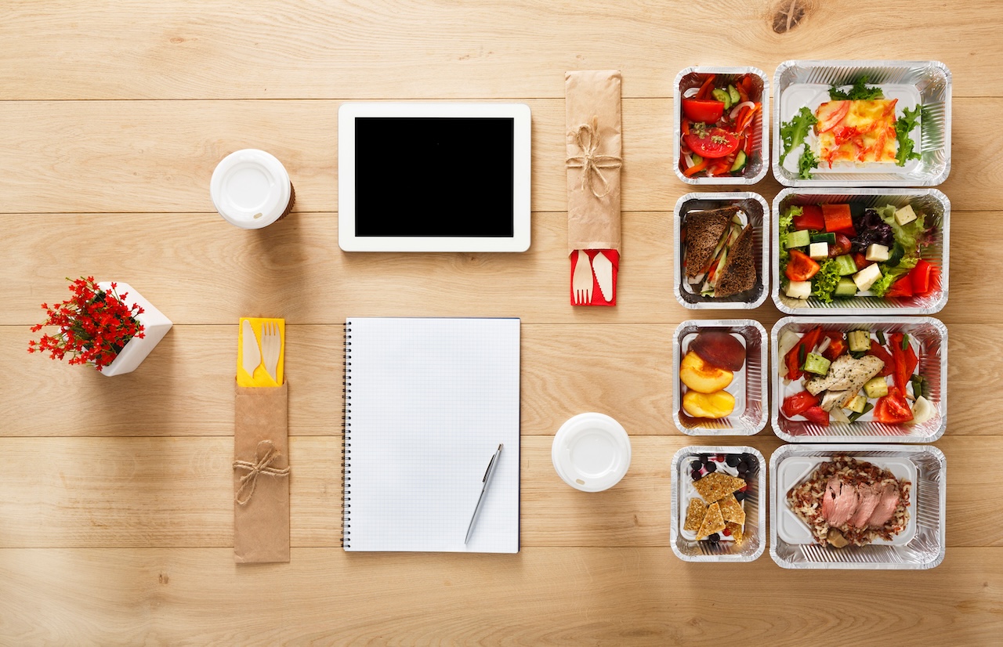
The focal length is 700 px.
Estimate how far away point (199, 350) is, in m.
0.90
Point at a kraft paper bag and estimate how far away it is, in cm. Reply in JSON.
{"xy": [593, 158], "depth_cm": 86.9}
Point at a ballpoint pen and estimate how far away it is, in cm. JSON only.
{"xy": [483, 492], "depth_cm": 88.3}
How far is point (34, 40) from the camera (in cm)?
89.3
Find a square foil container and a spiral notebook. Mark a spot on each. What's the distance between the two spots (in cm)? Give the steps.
Square foil container: at (871, 553), depth ≈ 86.4 cm
Spiral notebook: at (432, 432), depth ≈ 89.2 cm
Difference across the image ≈ 56.8 cm
Depth difference = 89.2 - 86.4 = 2.8 cm
Distance = √(difference across the image² + depth difference²) = √(56.8² + 2.8²) = 56.9 cm
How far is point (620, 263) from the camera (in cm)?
88.7
